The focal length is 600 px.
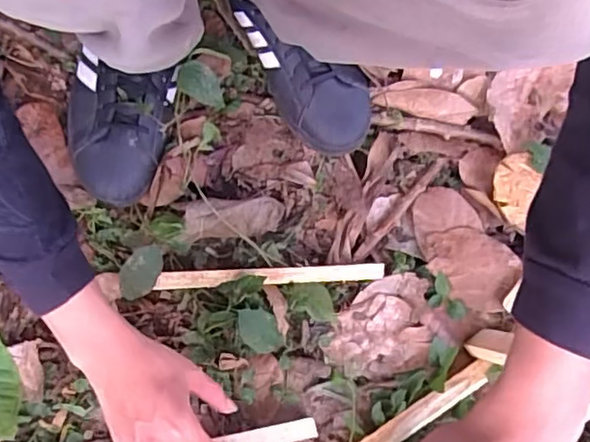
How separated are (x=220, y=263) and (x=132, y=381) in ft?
0.579

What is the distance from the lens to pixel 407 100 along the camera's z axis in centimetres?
65.3

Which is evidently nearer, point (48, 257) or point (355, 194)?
point (48, 257)

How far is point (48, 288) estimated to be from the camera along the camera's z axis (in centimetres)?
44.6

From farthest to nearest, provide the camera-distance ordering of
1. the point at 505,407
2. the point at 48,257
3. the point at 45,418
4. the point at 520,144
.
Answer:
1. the point at 520,144
2. the point at 45,418
3. the point at 48,257
4. the point at 505,407

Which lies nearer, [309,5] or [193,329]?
[309,5]

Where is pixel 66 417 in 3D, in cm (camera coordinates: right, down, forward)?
(-22.3, 19.3, 57.2)

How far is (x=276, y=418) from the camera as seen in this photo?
0.594 meters

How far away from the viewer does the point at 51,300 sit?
0.447m

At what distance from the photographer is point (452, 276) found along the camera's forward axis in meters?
0.613

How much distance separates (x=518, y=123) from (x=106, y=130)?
1.407ft

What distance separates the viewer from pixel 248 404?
0.592 m

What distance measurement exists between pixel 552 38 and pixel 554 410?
184 millimetres

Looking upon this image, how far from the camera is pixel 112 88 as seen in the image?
0.579m

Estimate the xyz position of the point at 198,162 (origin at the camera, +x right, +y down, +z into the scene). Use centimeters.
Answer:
(-10.1, -5.9, 62.2)

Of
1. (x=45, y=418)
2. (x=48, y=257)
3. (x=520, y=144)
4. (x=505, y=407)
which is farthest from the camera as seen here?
(x=520, y=144)

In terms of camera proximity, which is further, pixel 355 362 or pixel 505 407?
pixel 355 362

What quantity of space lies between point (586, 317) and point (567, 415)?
0.053 meters

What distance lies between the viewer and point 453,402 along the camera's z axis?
1.911 feet

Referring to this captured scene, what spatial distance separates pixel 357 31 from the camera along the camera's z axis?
0.443 meters

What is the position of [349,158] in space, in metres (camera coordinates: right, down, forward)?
(0.057, -0.066, 0.647)

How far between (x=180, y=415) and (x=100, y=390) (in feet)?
0.221

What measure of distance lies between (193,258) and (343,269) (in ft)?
0.507
